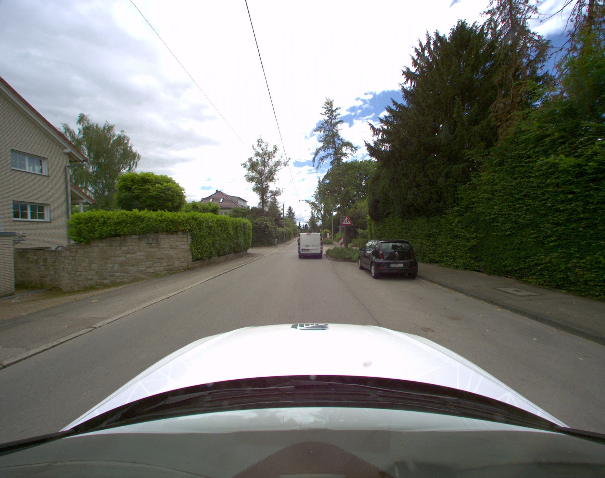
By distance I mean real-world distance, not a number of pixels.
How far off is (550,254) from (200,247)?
13457 millimetres

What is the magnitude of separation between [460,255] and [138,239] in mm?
13271

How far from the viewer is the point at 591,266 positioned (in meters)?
4.79

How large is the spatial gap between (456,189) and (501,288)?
177 inches

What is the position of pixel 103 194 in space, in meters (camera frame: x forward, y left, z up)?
(36.72, 32.93, 6.90)

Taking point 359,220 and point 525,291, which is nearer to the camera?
point 525,291

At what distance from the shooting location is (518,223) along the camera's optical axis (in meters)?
6.35

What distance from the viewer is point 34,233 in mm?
14781

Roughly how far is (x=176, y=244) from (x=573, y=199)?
43.9 feet

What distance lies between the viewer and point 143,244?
9701 mm

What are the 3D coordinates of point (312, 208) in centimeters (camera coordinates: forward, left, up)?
(4209, -104, 542)

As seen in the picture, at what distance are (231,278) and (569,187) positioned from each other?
403 inches

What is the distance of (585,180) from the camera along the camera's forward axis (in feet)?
15.5

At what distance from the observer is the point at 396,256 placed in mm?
8186

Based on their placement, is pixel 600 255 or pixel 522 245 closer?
pixel 600 255

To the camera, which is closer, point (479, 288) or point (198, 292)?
point (479, 288)

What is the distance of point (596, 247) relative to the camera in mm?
4651

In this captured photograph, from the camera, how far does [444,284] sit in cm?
701

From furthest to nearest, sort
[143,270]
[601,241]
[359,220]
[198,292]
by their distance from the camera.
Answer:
[359,220] → [143,270] → [198,292] → [601,241]

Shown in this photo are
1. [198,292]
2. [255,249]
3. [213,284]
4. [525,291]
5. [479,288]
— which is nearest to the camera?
[525,291]

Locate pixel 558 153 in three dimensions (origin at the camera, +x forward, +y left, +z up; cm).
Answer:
(537, -597, 197)

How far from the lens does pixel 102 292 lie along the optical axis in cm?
732

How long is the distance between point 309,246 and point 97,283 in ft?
37.5
